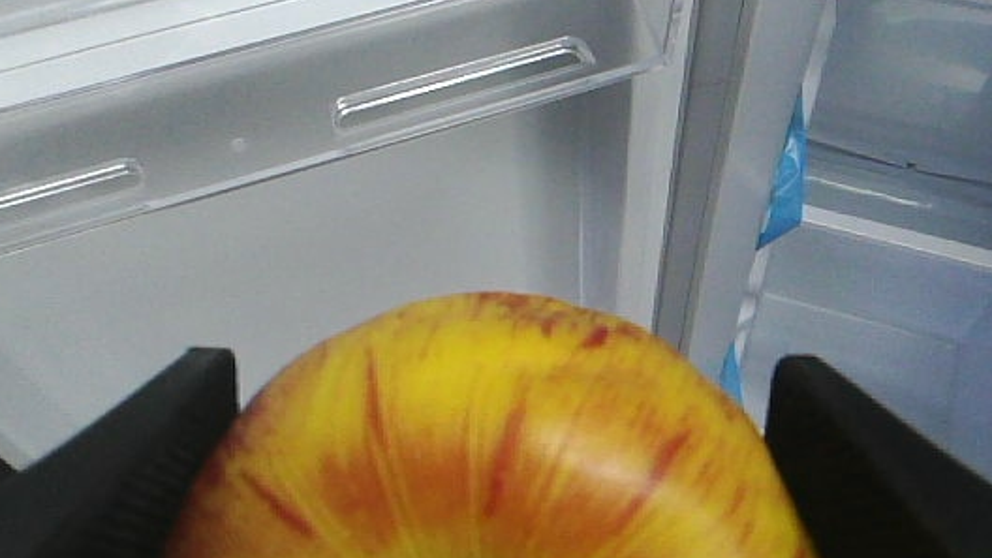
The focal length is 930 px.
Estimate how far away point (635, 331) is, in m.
0.11
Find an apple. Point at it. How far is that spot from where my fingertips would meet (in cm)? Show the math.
Where the fingertips would meet: pixel (513, 414), depth: about 12.0 cm
Apple: pixel (483, 463), depth: about 8.9 cm
Ahead = object depth - fingertip depth = 8.9 - 12.0 = -3.1 cm
Right of the fingertips: about -0.3 cm
Down from the fingertips: about -0.3 cm
Straight-line distance = sqrt(ahead^2 + right^2 + down^2) = sqrt((-3.1)^2 + (-0.3)^2 + (-0.3)^2) = 3.1 cm
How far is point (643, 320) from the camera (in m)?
0.55
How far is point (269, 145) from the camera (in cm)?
26.2
